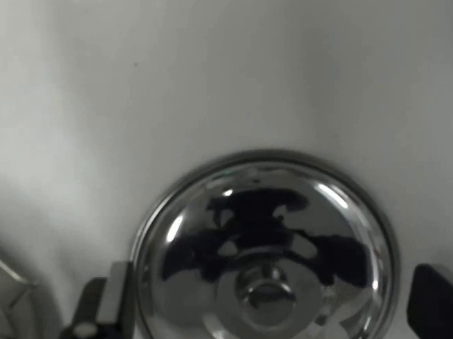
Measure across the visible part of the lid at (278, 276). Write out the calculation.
Actual size ≈ 9.2 cm
Edges: (151, 214), (384, 329)
Size in the image = sqrt((384 - 151)^2 + (329 - 214)^2) = 260 px
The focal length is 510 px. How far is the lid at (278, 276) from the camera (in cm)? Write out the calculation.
Depth = focal length * actual size / size in the image = 510 * 9.2 / 260 = 18.0 cm
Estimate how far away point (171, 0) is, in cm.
16.0
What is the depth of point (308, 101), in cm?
16.5
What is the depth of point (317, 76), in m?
0.163
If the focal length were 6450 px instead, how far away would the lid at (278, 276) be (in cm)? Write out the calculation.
Depth = focal length * actual size / size in the image = 6450 * 9.2 / 260 = 228.2 cm
